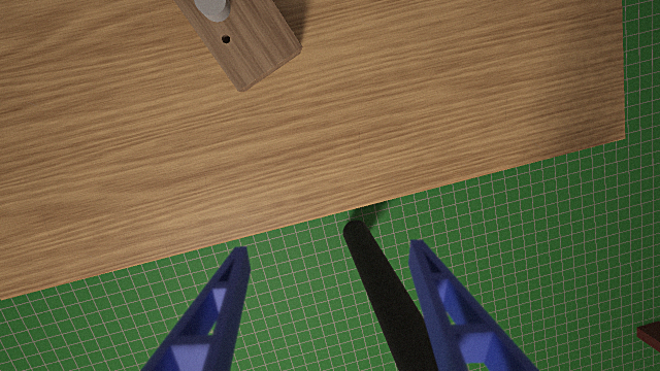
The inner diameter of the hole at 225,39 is 8 millimetres.
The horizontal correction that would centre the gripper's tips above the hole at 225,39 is 111 millimetres.
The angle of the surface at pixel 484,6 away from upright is 90°.
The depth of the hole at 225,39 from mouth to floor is 10 millimetres.
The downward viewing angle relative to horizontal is 75°.
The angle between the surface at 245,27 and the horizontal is 0°.
